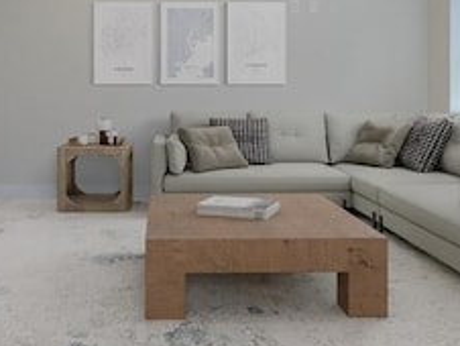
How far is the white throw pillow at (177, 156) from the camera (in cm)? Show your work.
Endpoints: (175, 133), (177, 174)
Real size: about 32.3 cm
Apparent size = sqrt((177 - 175)^2 + (174 - 133)^2) = 41 px
Focal length: about 650 px
Distance = focal length * real size / apparent size = 650 * 32.3 / 41 = 512.1 cm
